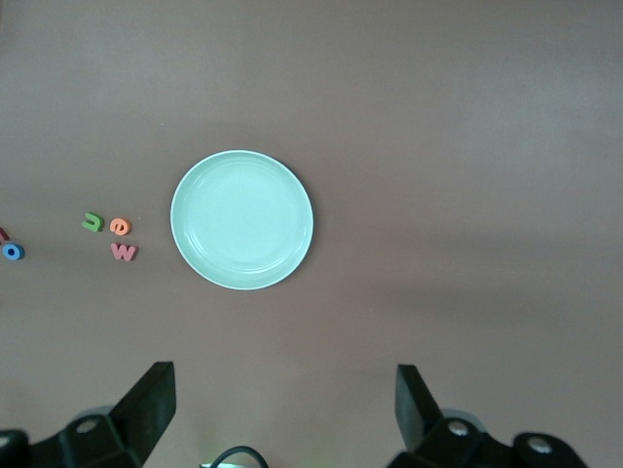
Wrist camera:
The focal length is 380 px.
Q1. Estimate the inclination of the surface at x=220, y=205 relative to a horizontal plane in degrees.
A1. 2 degrees

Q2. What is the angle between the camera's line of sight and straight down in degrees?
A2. 14 degrees

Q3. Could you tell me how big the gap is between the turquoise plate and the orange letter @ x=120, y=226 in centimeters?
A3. 7cm

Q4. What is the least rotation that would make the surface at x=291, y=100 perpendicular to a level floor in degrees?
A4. 90 degrees

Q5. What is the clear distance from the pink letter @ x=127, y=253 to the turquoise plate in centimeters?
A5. 7cm

